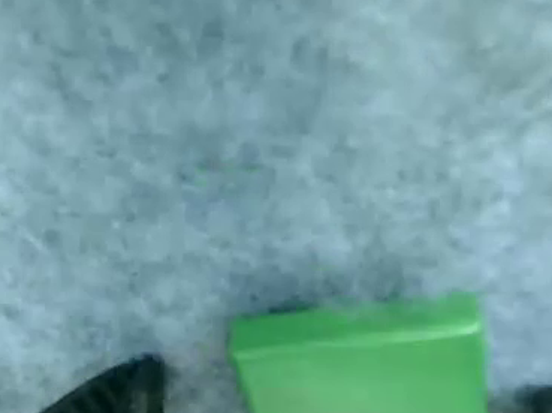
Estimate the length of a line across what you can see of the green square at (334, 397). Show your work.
Actual size: about 3.4 cm
Edges: (250, 407), (483, 382)
Apparent size = sqrt((483 - 250)^2 + (407 - 382)^2) = 234 px
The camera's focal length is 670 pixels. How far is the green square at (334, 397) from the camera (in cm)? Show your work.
Depth = focal length * actual size / apparent size = 670 * 3.4 / 234 = 9.7 cm
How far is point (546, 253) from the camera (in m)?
0.095
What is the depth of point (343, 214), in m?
0.095
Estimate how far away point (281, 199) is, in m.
0.094
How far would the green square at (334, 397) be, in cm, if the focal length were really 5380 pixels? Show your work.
Depth = focal length * actual size / apparent size = 5380 * 3.4 / 234 = 78.2 cm
